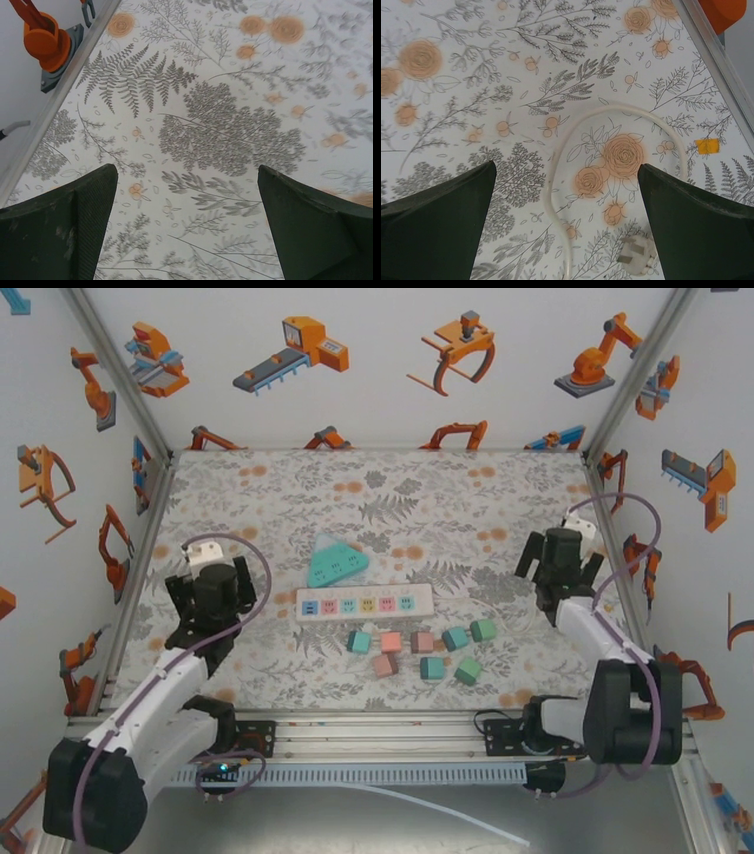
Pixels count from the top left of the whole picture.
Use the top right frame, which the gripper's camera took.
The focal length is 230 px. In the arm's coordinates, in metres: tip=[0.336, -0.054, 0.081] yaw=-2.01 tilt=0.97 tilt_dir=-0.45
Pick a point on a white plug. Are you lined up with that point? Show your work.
White plug: at (637, 256)
Going straight down, the gripper lands at: (565, 166)
Offset right in the picture ≈ 0.070 m
Offset up in the picture ≈ -0.085 m
Picture right, in the arm's axes = (cos(yaw), sin(yaw)) = (cos(-2.01), sin(-2.01)) = (-0.425, -0.905)
Picture up, in the arm's axes = (-sin(yaw), cos(yaw)) = (0.905, -0.425)
Move = offset right × picture right + offset up × picture up = 0.070 × (-0.425, -0.905) + (-0.085) × (0.905, -0.425) = (-0.107, -0.027) m
New position = tip + move = (0.336, -0.054) + (-0.107, -0.027) = (0.229, -0.081) m
Distance to move = √((-0.107)² + (-0.027)²) = 0.110 m
Lined up (within 0.02 m)? 0.110 ≥ 0.02, so no
